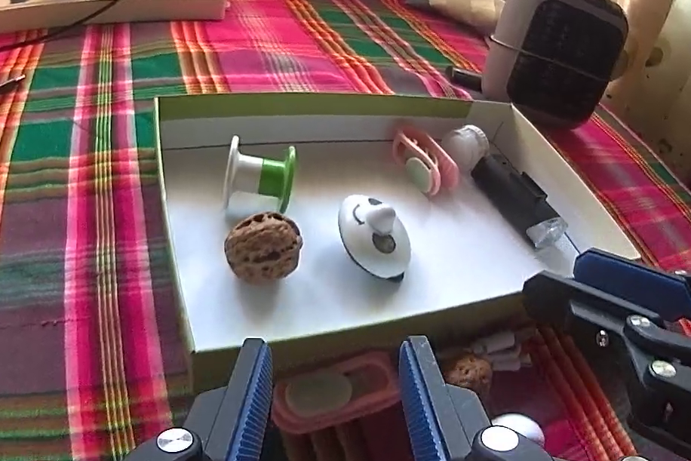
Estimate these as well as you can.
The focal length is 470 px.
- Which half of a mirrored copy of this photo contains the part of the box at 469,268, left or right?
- left
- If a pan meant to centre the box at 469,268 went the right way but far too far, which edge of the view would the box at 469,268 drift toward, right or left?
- left
